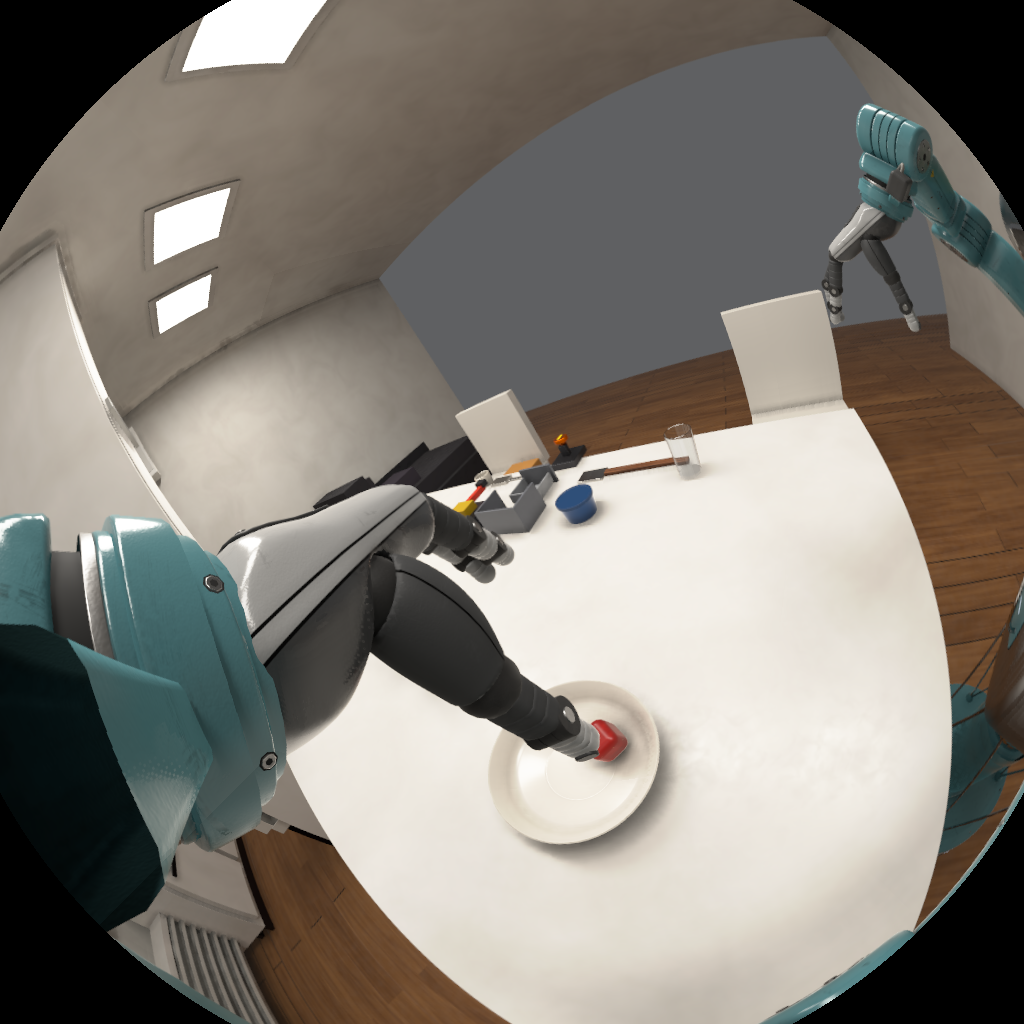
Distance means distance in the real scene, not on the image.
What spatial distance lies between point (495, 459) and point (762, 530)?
1942mm

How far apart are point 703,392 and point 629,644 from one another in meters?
3.214

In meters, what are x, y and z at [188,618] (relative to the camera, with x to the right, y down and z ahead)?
(-0.044, 0.014, 0.032)

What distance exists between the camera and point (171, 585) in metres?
0.032

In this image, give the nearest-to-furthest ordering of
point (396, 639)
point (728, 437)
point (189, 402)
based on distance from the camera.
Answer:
1. point (396, 639)
2. point (728, 437)
3. point (189, 402)

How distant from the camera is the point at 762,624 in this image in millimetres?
412

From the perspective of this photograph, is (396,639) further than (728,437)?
No

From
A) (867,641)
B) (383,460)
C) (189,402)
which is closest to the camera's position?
(867,641)

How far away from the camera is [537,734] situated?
0.336 ft

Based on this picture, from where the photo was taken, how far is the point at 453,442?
12.356 feet

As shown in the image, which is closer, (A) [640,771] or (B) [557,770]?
(A) [640,771]

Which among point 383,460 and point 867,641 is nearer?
point 867,641

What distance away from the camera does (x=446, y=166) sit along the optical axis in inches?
75.91

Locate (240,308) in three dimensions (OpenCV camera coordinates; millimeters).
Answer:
(-2426, -1818, 2106)

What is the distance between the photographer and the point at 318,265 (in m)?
2.445

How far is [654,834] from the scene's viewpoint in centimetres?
26.6

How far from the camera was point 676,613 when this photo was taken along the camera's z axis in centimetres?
52.5

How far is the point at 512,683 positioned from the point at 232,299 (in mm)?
3445

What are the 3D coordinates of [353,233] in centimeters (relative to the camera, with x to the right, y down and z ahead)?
(-145.4, -255.4, 228.4)

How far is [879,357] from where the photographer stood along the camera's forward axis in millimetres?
1653

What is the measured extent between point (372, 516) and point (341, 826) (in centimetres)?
76.3

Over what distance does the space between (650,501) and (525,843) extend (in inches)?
29.19

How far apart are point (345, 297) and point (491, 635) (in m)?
4.791
